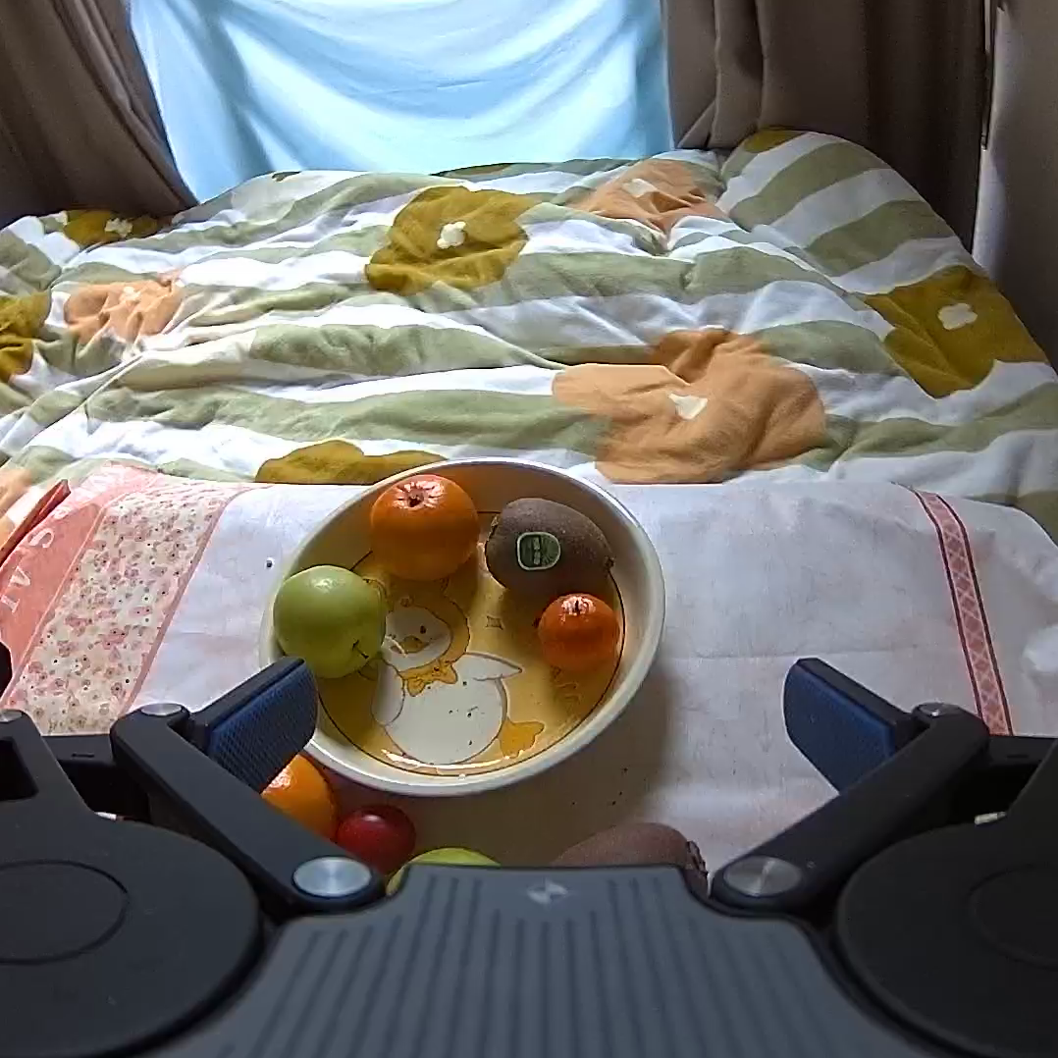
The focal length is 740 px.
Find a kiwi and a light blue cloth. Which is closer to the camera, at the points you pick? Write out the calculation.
Kiwi: at (547, 550), depth ≈ 34.7 cm
Light blue cloth: at (476, 27), depth ≈ 126.8 cm
Comparison: 34.7 < 126.8
Closer to the camera: kiwi
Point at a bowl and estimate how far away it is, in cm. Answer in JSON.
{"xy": [493, 484], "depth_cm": 40.9}
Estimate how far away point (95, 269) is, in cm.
113.5
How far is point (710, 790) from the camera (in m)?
0.295
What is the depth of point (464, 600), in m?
0.378
